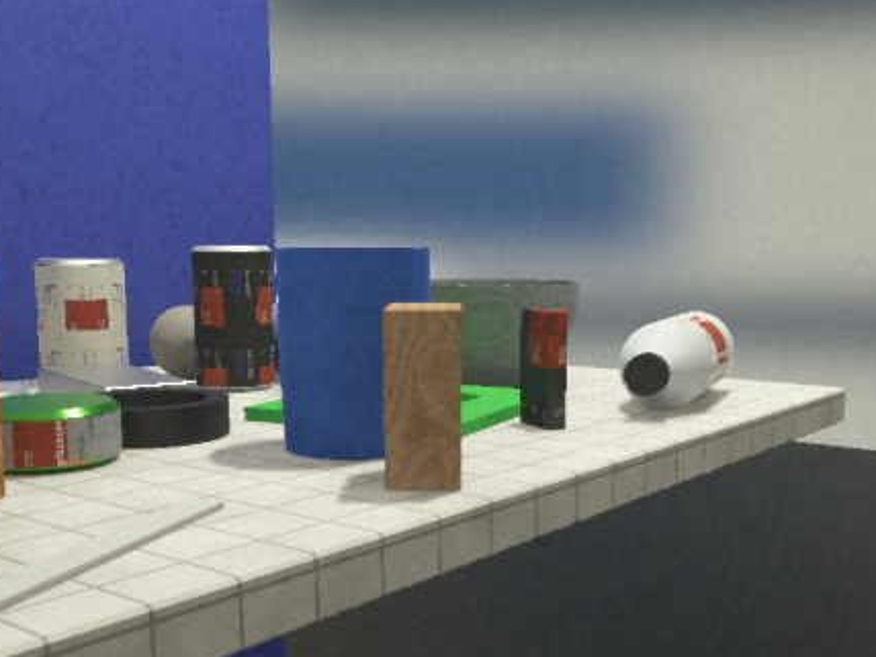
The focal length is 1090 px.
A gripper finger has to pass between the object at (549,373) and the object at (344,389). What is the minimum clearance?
8.9 centimetres.
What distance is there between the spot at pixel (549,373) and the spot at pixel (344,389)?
16.1 centimetres.
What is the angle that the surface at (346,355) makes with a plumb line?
1 degree.
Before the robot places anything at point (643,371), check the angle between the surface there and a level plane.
90 degrees.
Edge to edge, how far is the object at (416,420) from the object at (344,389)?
2.4 centimetres.
